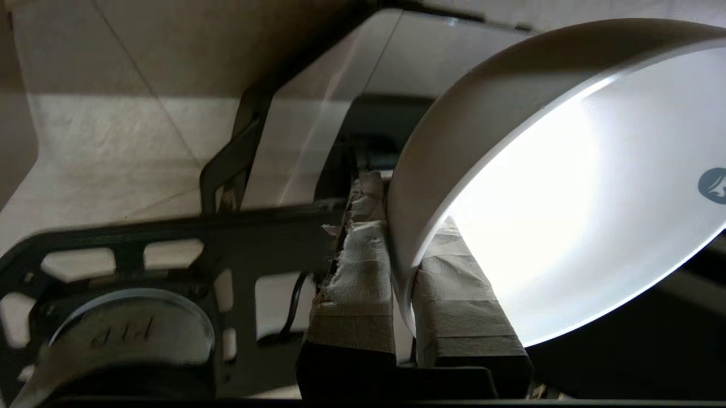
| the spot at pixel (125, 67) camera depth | 53 cm. |
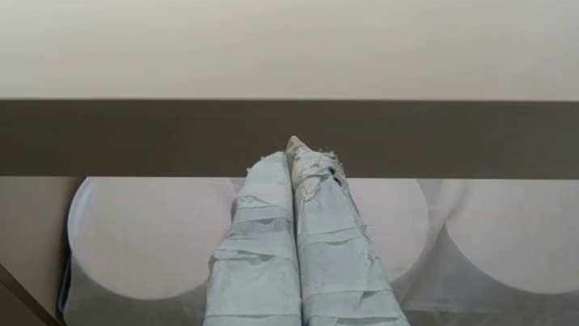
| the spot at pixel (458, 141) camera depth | 34 cm. |
